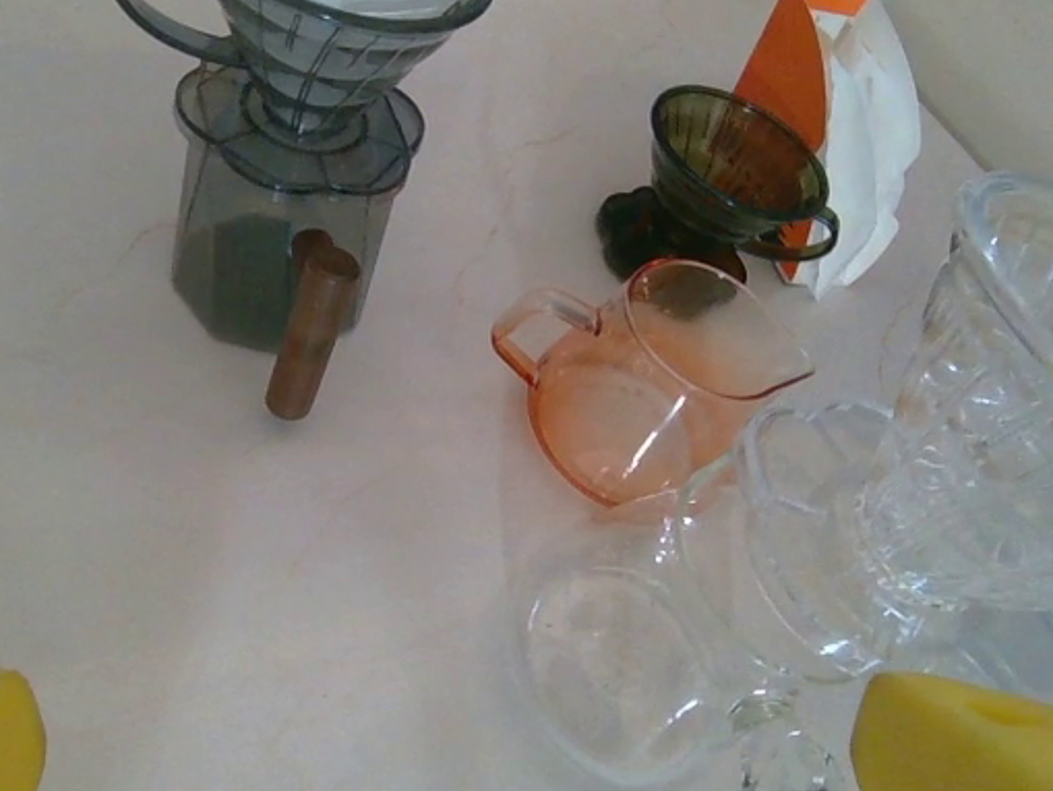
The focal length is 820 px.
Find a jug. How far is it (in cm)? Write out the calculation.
Location: (644, 392)
Opposite edges: (536, 436), (746, 288)
Span in the image = sqrt((746 - 536)^2 + (436 - 288)^2) = 257 px
True span ≈ 11.2 cm
Distance from the camera = focal length * true span / span in the image = 820 * 11.2 / 257 = 35.7 cm
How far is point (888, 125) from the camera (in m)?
0.465
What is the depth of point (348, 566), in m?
0.323
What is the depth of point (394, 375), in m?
0.383
